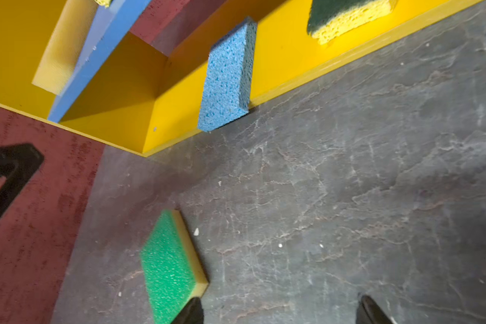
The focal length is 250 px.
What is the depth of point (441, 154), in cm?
15.1
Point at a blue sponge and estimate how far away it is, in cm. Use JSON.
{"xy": [226, 94], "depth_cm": 28.4}
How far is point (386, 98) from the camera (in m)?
0.184
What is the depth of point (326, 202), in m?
0.193
